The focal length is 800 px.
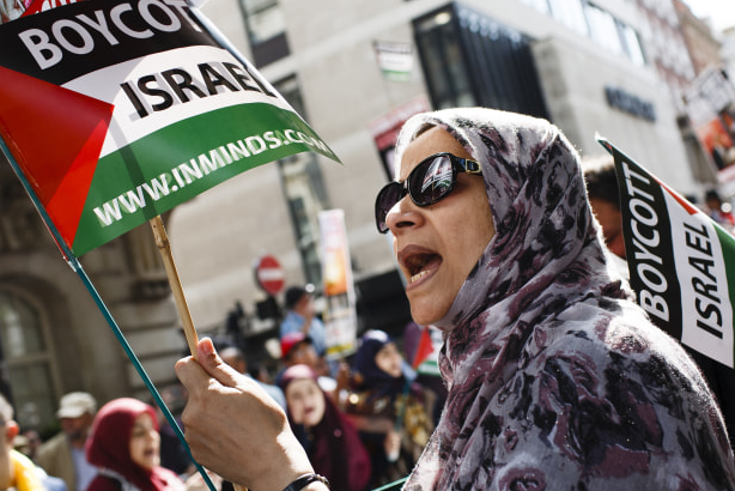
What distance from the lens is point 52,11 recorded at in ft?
5.32

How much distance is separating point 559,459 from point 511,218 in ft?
1.99

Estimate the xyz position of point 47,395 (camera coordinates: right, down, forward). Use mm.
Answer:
(-5151, 2417, 12840)

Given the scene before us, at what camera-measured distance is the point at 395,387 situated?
293 inches

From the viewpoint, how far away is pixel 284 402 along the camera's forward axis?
5.69 m

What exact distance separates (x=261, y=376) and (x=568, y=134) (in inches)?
636

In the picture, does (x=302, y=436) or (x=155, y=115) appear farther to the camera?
(x=302, y=436)

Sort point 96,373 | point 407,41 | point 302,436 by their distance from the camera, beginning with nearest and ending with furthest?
point 302,436 < point 96,373 < point 407,41

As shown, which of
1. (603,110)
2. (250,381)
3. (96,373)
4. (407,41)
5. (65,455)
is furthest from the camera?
(603,110)

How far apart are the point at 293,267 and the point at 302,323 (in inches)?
552

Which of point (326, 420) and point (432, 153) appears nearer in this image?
point (432, 153)

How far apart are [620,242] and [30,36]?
2260 millimetres

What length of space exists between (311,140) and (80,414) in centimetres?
651

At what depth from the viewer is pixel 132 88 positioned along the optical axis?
1.64 m

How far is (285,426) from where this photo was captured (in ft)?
5.13

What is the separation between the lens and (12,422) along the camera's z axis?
4284mm

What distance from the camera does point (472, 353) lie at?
165 centimetres

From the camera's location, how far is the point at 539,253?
171 cm

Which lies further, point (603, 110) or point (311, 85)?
point (603, 110)

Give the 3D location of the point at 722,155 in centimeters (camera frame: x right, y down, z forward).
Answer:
(470, -120, 1063)

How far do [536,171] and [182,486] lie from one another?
3239mm

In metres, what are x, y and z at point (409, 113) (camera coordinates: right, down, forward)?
(0.44, -1.36, 8.28)

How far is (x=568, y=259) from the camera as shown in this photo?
5.66 feet
